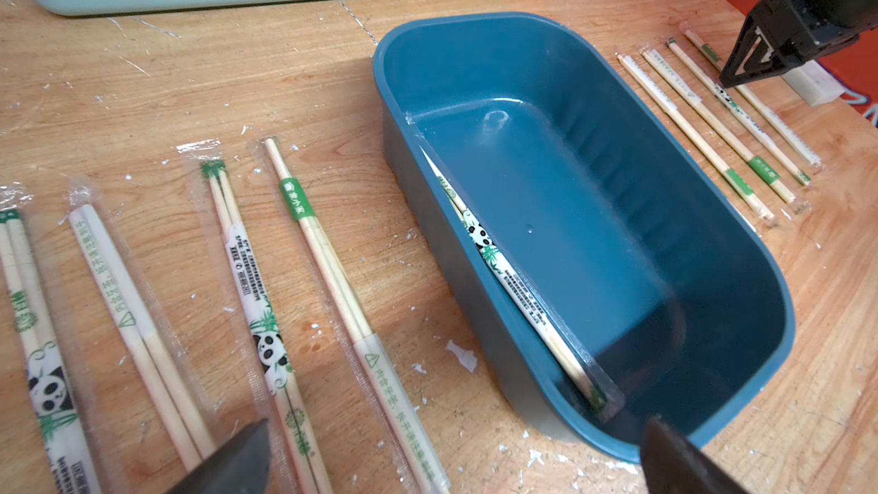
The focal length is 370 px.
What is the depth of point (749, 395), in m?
0.158
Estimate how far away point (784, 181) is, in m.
0.361
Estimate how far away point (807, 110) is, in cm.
44.4
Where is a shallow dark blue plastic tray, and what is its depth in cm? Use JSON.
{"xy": [585, 189], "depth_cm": 27.8}
